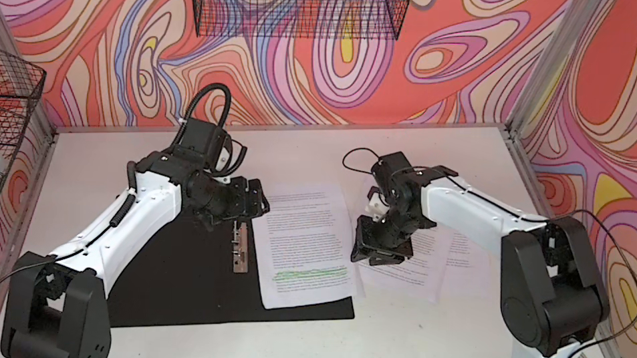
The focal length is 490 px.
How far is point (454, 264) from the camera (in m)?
0.99
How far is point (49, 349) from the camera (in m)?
0.48
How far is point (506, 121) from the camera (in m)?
1.28
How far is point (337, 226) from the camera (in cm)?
104.8
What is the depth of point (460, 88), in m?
1.21
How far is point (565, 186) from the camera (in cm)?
108.7
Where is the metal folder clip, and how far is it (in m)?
(239, 243), 1.005 m
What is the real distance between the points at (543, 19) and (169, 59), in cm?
82.9
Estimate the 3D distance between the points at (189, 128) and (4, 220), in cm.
60.3
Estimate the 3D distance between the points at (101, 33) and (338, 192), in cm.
63.2
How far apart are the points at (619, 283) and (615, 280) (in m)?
0.008
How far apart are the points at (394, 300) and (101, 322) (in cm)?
61.3
